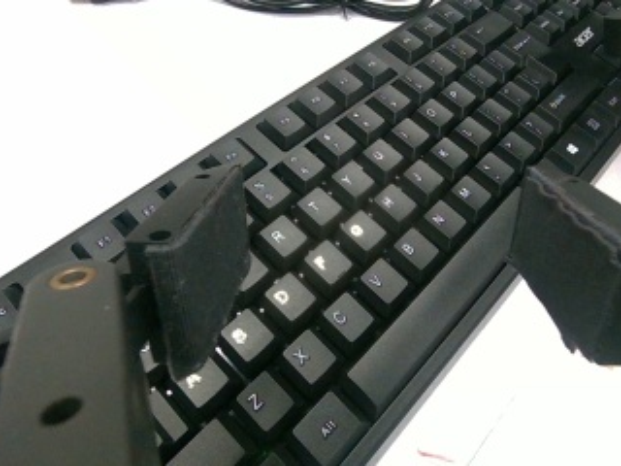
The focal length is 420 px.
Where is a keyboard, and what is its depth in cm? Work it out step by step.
Location: (385, 158)
Opposite edges: (271, 107), (437, 369)
Span in pixels = sqrt((437 - 271)^2 + (369 - 107)^2) = 310 px
Real span ≈ 12.9 cm
Depth = focal length * real span / span in pixels = 420 * 12.9 / 310 = 17.5 cm
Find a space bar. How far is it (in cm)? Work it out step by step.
Location: (377, 377)
Opposite edges: (426, 289), (459, 319)
Span in pixels = sqrt((459 - 426)^2 + (319 - 289)^2) = 45 px
Real span ≈ 1.6 cm
Depth = focal length * real span / span in pixels = 420 * 1.6 / 45 = 14.9 cm
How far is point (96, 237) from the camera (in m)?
0.147
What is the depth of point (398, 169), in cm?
18.1
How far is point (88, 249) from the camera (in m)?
0.145
